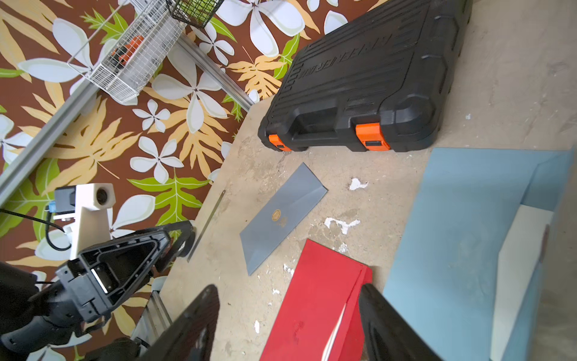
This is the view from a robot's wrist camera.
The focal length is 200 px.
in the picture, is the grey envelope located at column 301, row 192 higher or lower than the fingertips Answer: higher
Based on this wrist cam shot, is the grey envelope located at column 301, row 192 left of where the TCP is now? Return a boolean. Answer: false
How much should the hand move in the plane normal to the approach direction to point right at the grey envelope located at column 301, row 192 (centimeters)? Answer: 2.6 to the right / 11.5 down
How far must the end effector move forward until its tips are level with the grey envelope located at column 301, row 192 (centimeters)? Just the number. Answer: 29.2
